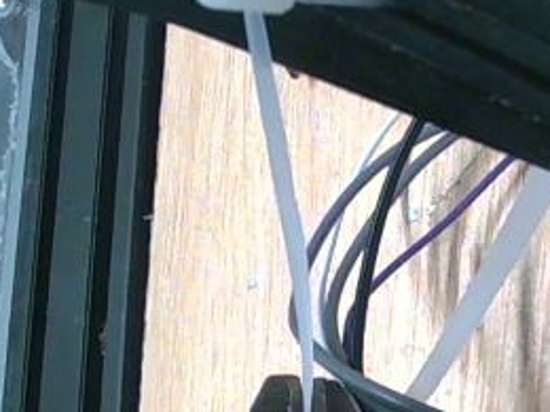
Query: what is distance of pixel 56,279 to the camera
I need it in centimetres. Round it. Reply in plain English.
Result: The range from the camera to pixel 56,279 is 28 cm.
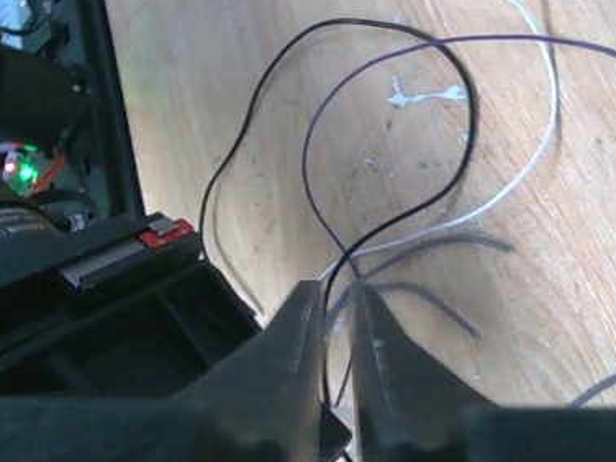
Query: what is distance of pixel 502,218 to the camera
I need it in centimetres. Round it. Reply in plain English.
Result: The range from the camera to pixel 502,218 is 27 cm.
